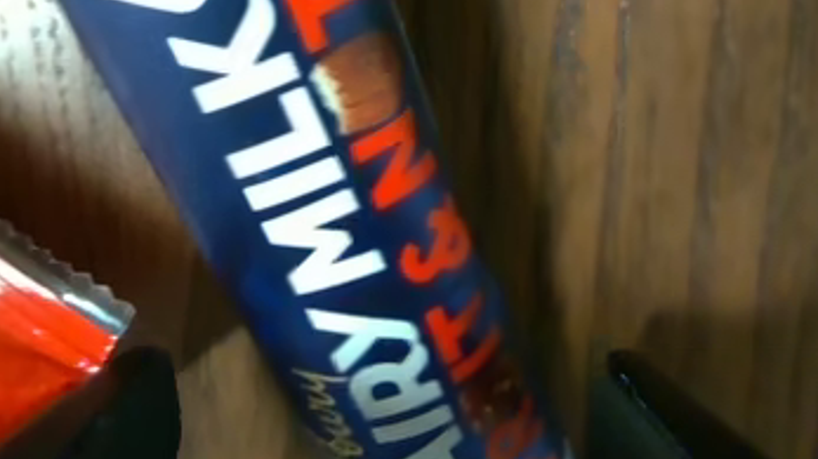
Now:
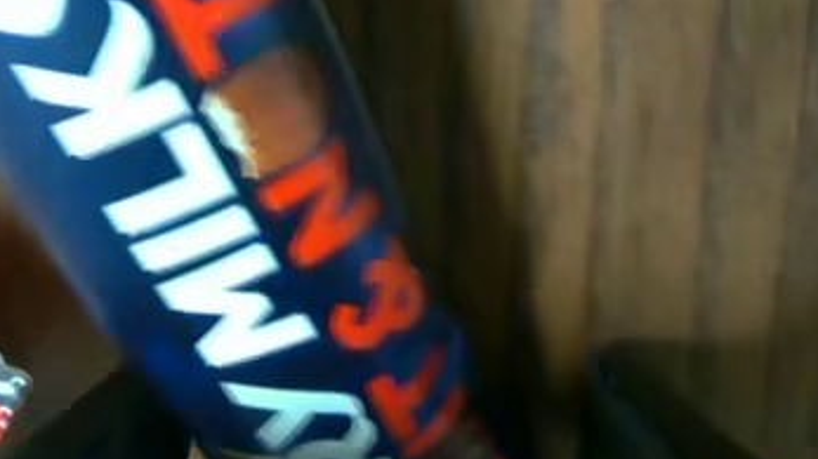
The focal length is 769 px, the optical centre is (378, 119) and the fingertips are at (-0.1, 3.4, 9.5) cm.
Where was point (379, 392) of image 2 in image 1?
[434, 322]
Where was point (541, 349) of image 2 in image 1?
[559, 307]
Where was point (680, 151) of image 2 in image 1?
[680, 139]
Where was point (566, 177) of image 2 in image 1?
[584, 160]
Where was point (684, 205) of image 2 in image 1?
[683, 185]
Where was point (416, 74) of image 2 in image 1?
[458, 69]
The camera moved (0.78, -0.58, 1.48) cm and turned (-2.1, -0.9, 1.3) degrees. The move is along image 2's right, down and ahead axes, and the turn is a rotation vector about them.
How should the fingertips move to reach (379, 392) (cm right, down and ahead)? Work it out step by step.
In image 1: (434, 322)
Lens distortion: small
With the camera's turn undone = (434, 322) rotated by (2.1, 0.9, -1.3) degrees = (450, 291)
Disparity in y = 291 - 392 = -101 px
Pixels from centre = 291 - 119 = 172 px
Depth = (focal length * move down - pixels from centre * move ahead) / disparity = (769 * (-0.58) - 172 * 1.48) / (-101) = (-446.02 - 254.56) / (-101) = -700.58 / (-101) = 6.9 cm
Right of the camera = (x - centre x) * depth / focal length = (379 - 378) * 6.9 / 769 = 0.0 cm
Down from the camera = (y - centre y) * depth / focal length = (392 - 119) * 6.9 / 769 = 2.4 cm
From the fingertips = (right, down, depth) - fingertips = (0.0, 2.4, 6.9) - (-0.1, 3.4, 9.5) = (0.1, -1.0, -2.6) cm
Is that point where the fingertips would close? no
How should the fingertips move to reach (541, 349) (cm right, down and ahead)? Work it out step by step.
In image 1: (559, 307)
Lens distortion: small
With the camera's turn undone = (559, 307) rotated by (2.1, 0.9, -1.3) degrees = (574, 274)
Disparity in y = 274 - 349 = -75 px
Pixels from centre = 274 - 119 = 155 px
Depth = (focal length * move down - pixels from centre * move ahead) / disparity = (769 * (-0.58) - 155 * 1.48) / (-75) = (-446.02 - 229.4) / (-75) = -675.42 / (-75) = 9.0 cm
Right of the camera = (x - centre x) * depth / focal length = (541 - 378) * 9.0 / 769 = 1.9 cm
Down from the camera = (y - centre y) * depth / focal length = (349 - 119) * 9.0 / 769 = 2.7 cm
From the fingertips = (right, down, depth) - fingertips = (1.9, 2.7, 9.0) - (-0.1, 3.4, 9.5) = (2.0, -0.7, -0.5) cm
Is that point where the fingertips would close? maybe
